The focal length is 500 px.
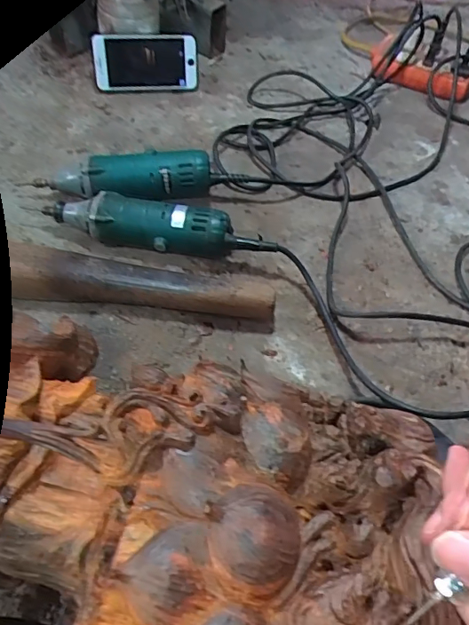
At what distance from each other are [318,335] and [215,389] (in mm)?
286

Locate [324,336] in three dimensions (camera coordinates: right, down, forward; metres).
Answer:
(0.095, 0.026, 0.528)

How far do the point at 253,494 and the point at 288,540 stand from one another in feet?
0.075

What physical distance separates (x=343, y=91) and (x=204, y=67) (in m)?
0.247

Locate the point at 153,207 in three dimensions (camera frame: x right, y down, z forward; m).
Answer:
(-0.089, -0.115, 0.545)

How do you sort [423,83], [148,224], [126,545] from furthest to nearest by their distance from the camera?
[423,83] > [148,224] > [126,545]

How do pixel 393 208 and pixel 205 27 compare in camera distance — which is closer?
pixel 393 208

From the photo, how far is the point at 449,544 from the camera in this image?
0.173m

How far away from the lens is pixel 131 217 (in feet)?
1.789

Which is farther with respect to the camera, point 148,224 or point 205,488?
point 148,224

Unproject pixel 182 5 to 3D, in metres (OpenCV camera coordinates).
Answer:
(-0.085, -0.503, 0.819)

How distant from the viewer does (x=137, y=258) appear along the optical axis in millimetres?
565

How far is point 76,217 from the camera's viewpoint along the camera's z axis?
0.557 metres

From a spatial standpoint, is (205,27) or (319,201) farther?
(205,27)

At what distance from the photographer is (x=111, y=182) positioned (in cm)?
59.1

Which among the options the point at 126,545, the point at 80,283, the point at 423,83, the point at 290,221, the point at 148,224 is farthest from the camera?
the point at 423,83

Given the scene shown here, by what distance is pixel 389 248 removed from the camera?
0.612 m

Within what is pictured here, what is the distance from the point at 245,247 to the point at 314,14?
2.525 feet

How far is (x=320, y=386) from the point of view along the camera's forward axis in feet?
1.604

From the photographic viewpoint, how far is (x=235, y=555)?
0.197m

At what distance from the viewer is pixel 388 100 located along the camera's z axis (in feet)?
2.779

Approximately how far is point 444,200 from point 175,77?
463 millimetres

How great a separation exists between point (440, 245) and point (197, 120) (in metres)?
0.407
